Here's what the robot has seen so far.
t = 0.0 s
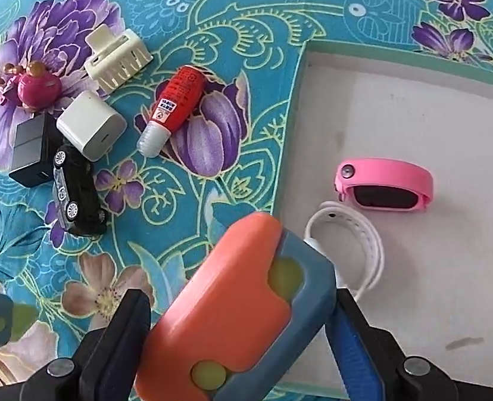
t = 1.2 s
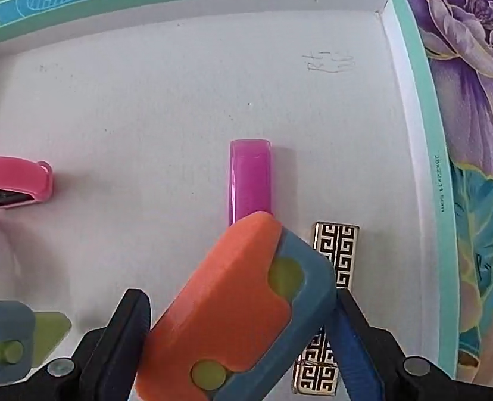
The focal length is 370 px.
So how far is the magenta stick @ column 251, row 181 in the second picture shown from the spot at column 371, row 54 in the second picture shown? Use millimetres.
102 mm
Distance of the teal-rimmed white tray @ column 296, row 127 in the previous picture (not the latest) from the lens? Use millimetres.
250 mm
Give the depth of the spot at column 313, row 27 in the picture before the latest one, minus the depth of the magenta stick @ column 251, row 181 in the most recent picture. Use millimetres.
106 mm
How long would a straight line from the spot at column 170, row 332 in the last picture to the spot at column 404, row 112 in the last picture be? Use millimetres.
159 mm
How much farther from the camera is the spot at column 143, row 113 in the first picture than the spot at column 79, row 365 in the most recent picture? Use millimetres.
203 mm
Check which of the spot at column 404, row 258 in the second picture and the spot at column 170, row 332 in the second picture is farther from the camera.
the spot at column 404, row 258 in the second picture
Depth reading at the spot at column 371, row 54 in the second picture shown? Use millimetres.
186 mm
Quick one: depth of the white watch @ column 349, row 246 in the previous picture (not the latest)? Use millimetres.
228 mm
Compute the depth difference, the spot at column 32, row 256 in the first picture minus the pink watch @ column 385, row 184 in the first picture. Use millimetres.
68 mm
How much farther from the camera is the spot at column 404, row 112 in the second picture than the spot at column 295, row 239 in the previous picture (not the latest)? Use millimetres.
75 mm
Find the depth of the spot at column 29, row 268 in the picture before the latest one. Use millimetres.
253 mm
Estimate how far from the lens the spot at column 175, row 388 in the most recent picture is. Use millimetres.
93 mm
